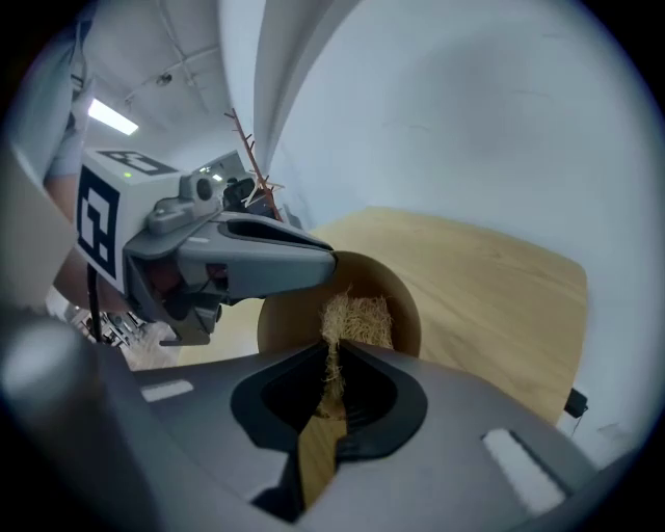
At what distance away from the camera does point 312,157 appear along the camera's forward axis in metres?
0.72

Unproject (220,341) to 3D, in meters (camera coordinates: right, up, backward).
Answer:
(-0.196, -0.136, -0.220)

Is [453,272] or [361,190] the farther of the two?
[361,190]

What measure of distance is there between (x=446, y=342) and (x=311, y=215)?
1.31m

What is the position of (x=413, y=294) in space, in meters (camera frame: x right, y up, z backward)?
(0.098, -0.040, -0.181)

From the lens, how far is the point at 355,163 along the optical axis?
481mm

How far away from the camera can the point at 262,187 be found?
1122 millimetres

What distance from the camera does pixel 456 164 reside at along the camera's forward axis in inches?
8.74

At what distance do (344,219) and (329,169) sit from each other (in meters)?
0.32

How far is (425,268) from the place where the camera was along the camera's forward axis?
0.21 m

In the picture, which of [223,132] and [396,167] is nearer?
[396,167]

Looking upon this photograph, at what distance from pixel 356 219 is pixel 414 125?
0.28 m

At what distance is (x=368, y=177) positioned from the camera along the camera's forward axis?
46.7cm

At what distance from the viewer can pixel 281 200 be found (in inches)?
87.42

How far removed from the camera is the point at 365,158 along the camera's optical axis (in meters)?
0.43

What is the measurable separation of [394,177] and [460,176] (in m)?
0.18

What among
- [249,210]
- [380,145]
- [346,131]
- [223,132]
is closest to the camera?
[380,145]
